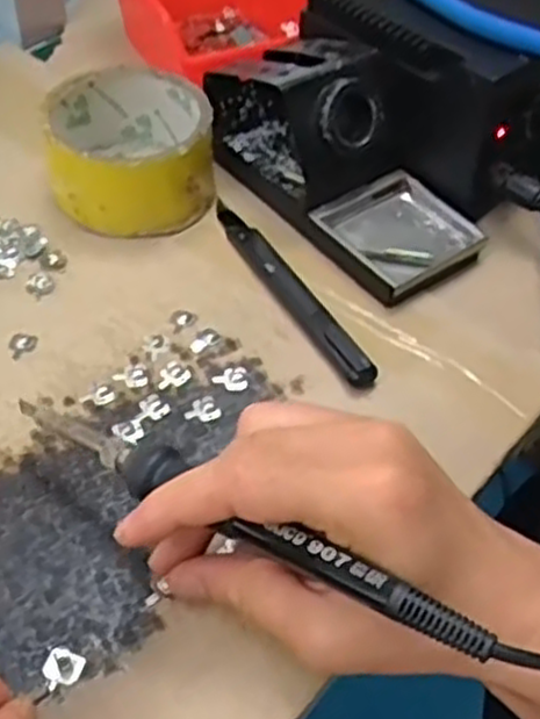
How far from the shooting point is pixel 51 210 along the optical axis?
0.476 m

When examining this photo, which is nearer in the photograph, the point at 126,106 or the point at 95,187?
the point at 95,187

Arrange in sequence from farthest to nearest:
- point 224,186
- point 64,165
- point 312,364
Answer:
point 224,186 > point 64,165 > point 312,364

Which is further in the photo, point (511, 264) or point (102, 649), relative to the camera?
point (511, 264)

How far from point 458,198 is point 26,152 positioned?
24.2 cm

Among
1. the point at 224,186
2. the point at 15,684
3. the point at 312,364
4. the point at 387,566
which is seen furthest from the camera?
the point at 224,186

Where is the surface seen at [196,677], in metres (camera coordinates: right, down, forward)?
(-0.027, 0.118, 0.315)

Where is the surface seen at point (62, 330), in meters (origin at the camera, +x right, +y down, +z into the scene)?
(-0.099, -0.014, 0.422)

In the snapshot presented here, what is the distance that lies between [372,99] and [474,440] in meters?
0.186

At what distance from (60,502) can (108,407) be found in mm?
52

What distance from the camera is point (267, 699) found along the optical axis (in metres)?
0.308

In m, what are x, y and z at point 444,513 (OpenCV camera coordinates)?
(0.058, 0.051, 0.284)

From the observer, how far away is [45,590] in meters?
0.336

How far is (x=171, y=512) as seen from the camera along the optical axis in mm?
287

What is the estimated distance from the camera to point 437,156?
473 millimetres

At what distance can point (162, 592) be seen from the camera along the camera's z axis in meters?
0.335

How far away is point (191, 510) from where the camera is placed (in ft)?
0.929

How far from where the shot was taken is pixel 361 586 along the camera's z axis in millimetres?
266

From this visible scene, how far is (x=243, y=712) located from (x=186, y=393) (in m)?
0.150

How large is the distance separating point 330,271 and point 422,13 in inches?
5.87

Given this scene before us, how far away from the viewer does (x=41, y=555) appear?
346 millimetres

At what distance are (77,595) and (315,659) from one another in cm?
9.9
